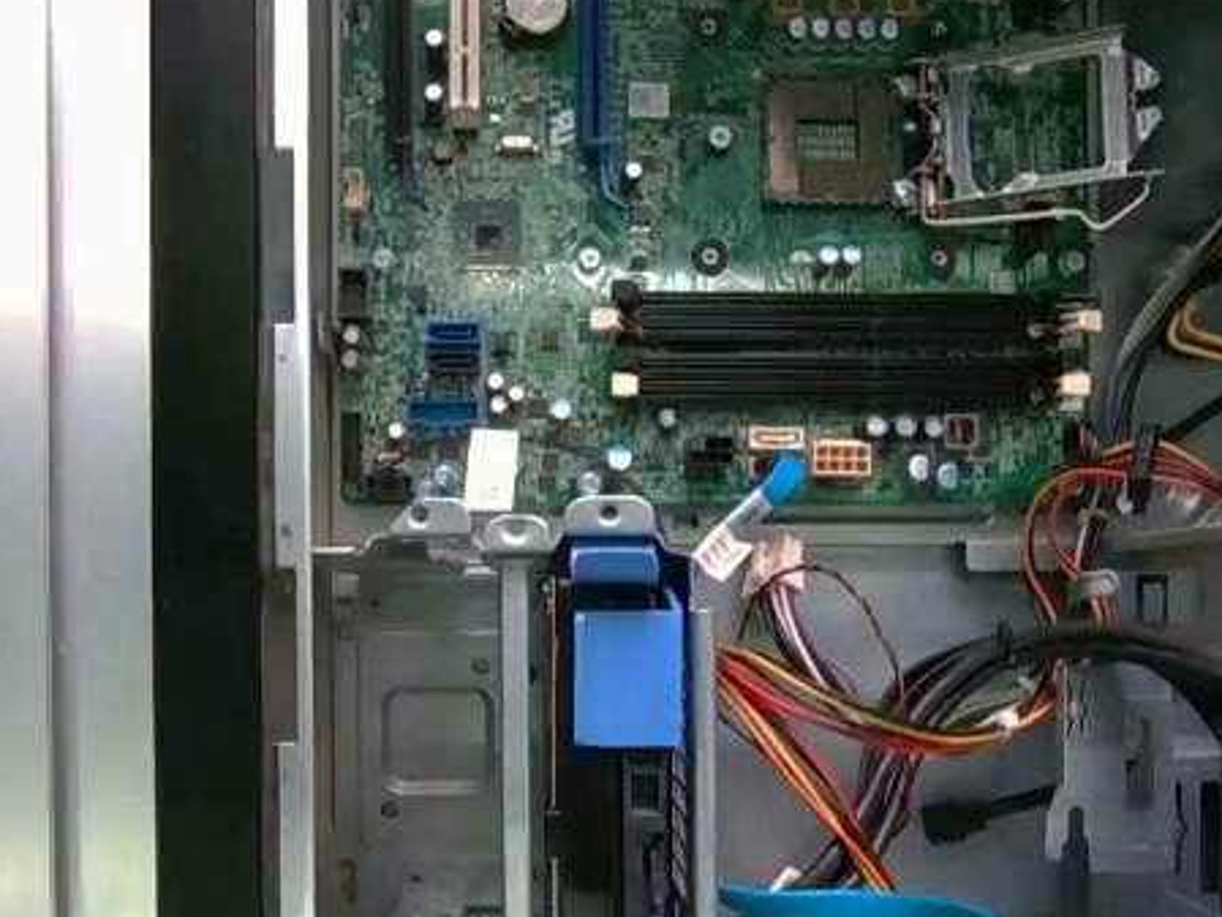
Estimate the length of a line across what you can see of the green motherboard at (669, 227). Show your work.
True span ≈ 24.3 cm
Endpoints: (338, 227), (1081, 227)
Span in the image = 1081 − 338 = 743 px
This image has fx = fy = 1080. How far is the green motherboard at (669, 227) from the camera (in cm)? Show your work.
Depth = focal length × true span ÷ span in the image = 1080 × 24.3 ÷ 743 = 35.3 cm
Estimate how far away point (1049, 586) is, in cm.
35.3
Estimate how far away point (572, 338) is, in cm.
34.9
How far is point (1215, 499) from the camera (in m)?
0.32
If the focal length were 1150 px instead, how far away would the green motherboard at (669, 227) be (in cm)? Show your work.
Depth = focal length × true span ÷ span in the image = 1150 × 24.3 ÷ 743 = 37.6 cm
